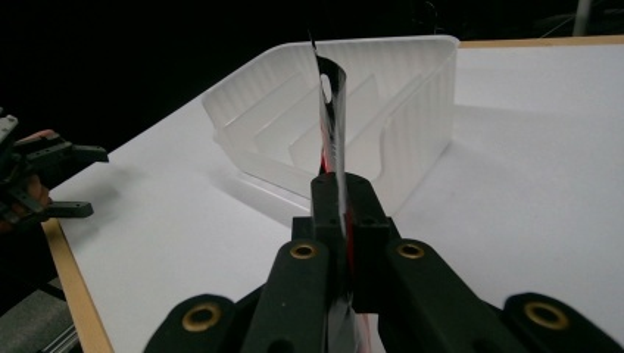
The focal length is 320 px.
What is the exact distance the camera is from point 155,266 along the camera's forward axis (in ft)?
0.993

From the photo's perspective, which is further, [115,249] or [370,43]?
[115,249]

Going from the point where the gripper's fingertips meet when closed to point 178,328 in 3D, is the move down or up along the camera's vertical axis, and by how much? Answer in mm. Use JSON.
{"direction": "down", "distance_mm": 18}

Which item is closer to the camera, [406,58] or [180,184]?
[406,58]

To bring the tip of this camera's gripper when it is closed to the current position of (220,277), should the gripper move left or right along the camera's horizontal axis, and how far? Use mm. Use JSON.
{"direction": "left", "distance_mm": 85}

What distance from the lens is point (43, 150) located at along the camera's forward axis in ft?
1.305

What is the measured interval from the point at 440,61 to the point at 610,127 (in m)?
0.140

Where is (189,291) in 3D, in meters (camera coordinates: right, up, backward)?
(-0.102, -0.096, -0.266)

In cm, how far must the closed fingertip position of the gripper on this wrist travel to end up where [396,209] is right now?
15.1

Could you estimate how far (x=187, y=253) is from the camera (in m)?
0.302

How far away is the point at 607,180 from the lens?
21.6 centimetres

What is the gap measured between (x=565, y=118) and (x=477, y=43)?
0.782 ft

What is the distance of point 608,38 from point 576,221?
0.976 feet

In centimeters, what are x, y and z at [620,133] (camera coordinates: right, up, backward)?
(23.4, 3.4, -24.0)

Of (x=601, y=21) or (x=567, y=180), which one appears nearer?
(x=567, y=180)

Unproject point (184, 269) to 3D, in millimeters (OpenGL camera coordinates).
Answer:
(-114, -84, -288)

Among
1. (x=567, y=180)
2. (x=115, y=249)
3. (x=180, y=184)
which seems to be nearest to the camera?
(x=567, y=180)

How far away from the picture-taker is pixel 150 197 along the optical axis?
0.399 meters

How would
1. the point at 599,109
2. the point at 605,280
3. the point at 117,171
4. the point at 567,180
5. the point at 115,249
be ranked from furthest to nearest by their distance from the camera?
1. the point at 117,171
2. the point at 115,249
3. the point at 599,109
4. the point at 567,180
5. the point at 605,280

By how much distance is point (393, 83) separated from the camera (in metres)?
0.307

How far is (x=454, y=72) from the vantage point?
24.2 cm

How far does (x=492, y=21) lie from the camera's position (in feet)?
5.409

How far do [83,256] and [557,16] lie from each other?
2114 millimetres

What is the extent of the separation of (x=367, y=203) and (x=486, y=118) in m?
0.271

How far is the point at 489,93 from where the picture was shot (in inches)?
13.05

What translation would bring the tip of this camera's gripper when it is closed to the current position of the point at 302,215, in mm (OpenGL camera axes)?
(-16, -26, -178)

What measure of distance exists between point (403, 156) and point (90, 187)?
46.7 cm
